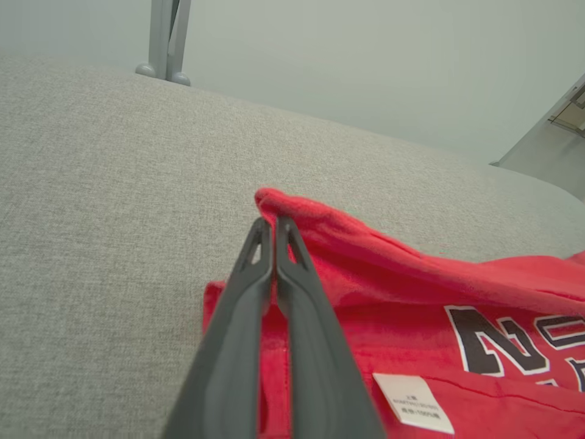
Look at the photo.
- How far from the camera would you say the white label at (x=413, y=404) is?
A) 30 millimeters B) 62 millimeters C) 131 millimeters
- C
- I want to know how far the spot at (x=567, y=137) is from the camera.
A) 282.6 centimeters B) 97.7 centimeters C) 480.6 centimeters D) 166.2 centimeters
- A
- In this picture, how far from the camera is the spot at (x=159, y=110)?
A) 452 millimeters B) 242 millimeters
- B
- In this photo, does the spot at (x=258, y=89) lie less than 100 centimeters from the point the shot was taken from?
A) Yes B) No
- A
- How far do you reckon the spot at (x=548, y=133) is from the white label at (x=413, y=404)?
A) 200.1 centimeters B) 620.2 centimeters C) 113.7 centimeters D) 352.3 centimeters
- D
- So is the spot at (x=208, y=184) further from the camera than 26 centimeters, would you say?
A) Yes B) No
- B
